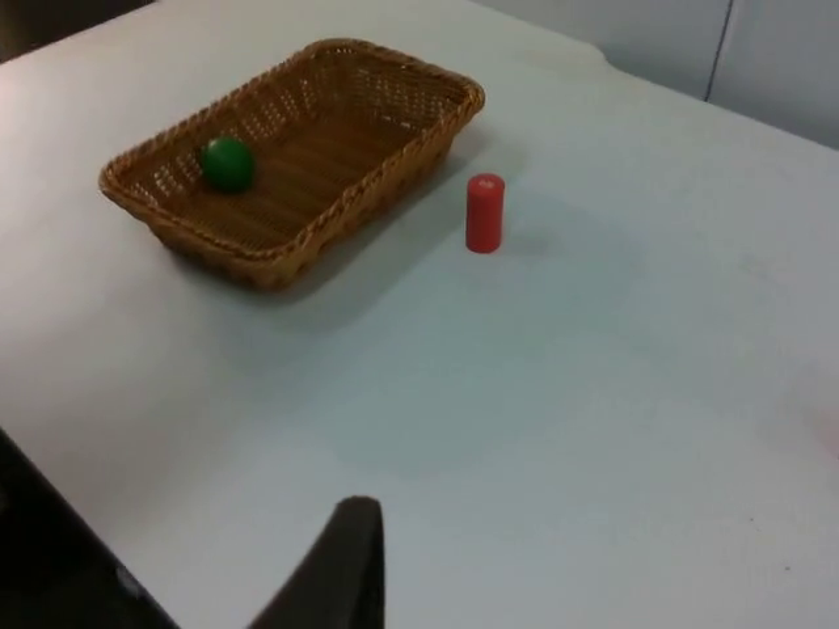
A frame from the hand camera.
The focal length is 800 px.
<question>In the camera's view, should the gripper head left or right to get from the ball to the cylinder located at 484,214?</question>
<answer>right</answer>
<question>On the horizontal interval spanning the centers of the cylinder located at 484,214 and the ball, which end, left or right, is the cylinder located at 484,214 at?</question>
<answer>right</answer>
